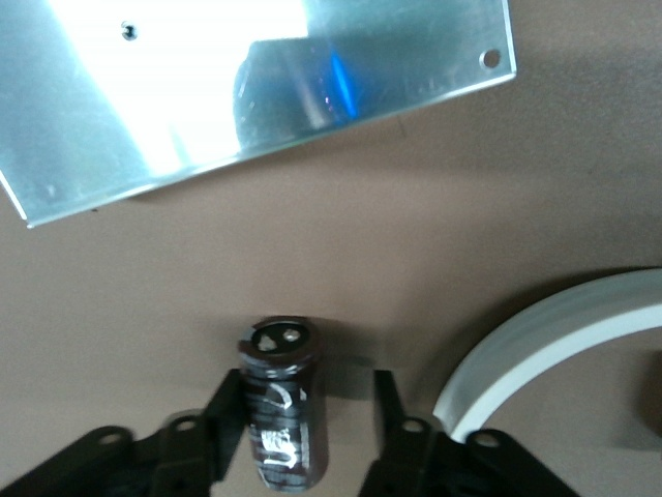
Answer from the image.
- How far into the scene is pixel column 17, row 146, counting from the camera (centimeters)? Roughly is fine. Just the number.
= 10
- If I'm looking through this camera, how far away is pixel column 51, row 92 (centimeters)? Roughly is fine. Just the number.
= 9
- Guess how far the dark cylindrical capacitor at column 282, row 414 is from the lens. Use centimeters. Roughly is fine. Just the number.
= 13
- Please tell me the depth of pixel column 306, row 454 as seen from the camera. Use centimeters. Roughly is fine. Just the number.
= 14
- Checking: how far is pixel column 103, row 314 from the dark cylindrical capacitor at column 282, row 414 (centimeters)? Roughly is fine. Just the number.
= 9
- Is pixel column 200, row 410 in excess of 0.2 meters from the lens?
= No
